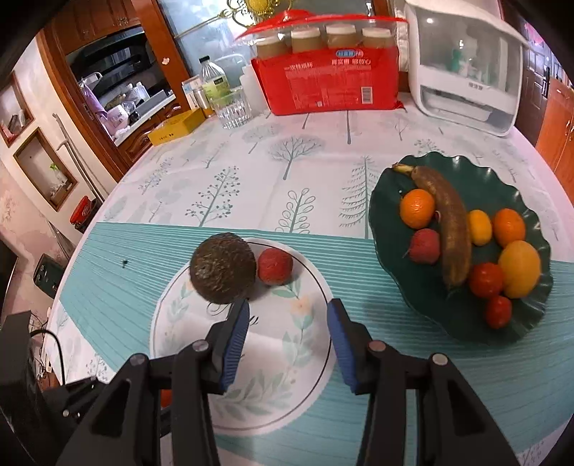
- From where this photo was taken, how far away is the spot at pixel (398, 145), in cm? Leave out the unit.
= 28.5
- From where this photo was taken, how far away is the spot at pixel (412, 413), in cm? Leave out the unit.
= 11.2
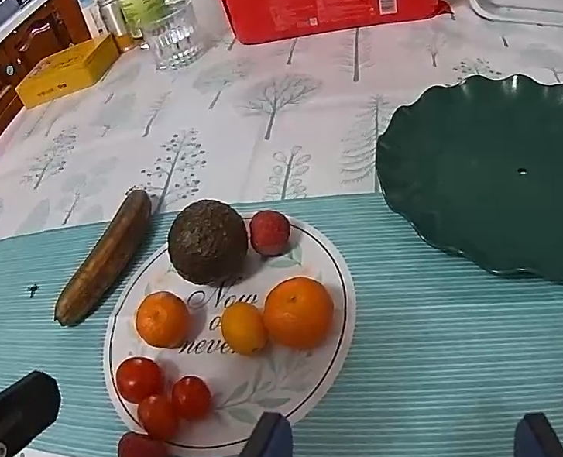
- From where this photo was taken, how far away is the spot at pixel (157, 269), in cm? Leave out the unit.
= 39.5
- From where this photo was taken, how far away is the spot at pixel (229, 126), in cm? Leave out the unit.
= 50.6
